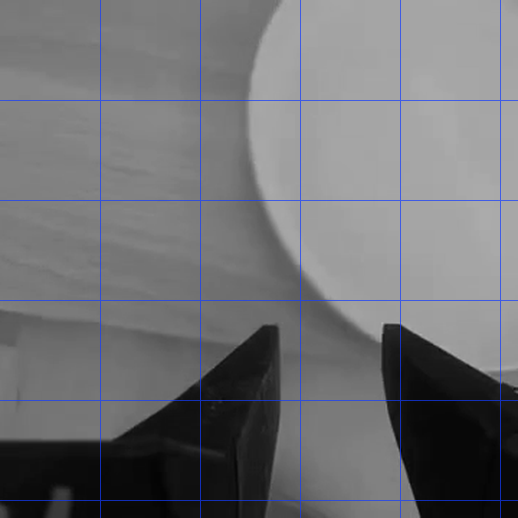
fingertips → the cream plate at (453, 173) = 0.122m
